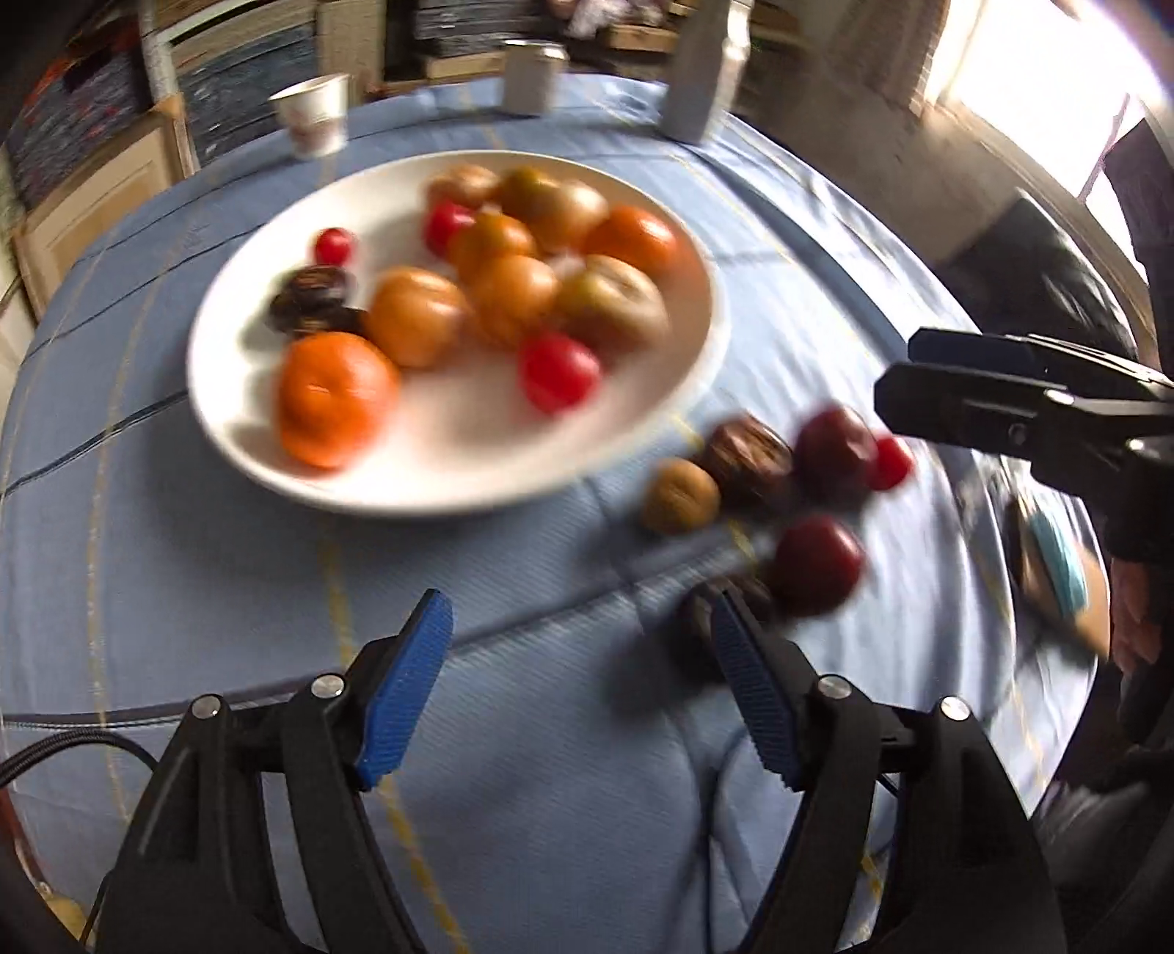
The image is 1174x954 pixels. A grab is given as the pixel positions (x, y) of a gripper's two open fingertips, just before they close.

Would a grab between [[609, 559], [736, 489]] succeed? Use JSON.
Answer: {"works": false, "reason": "blocked"}

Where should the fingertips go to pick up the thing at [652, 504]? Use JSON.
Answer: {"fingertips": [[623, 473], [719, 546]]}

